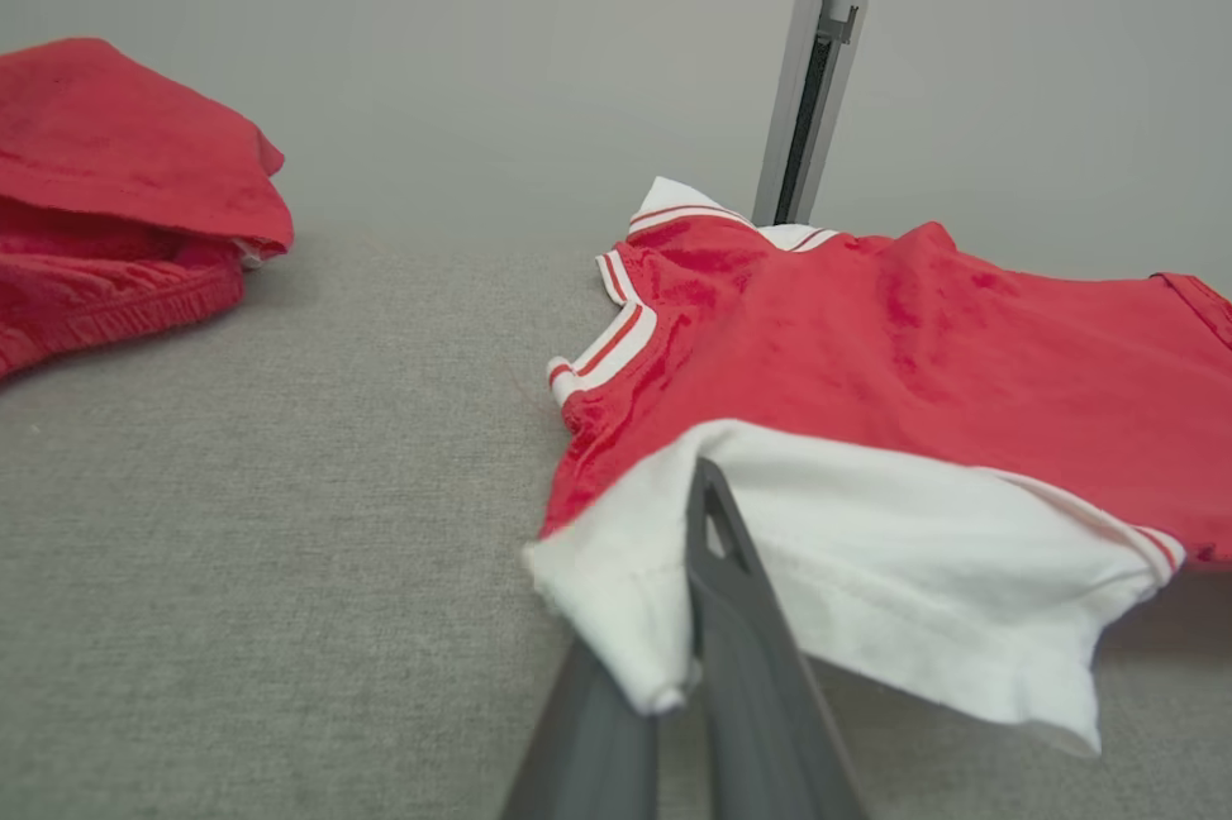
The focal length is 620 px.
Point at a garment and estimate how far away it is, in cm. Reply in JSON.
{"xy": [85, 206], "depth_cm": 21.8}
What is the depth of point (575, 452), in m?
0.22
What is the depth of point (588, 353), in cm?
26.5
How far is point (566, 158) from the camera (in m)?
0.67
